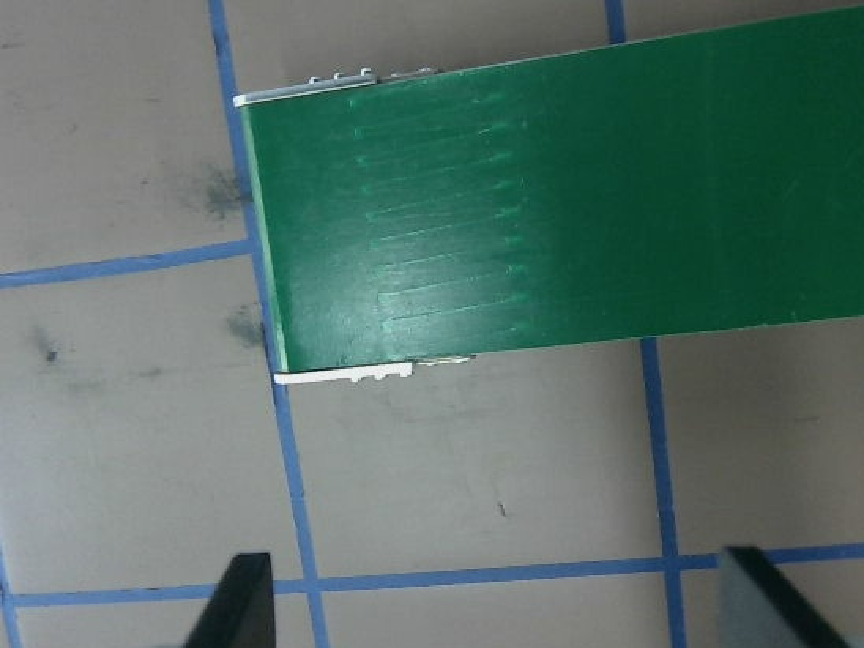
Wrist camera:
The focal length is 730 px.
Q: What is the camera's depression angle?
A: 77 degrees.
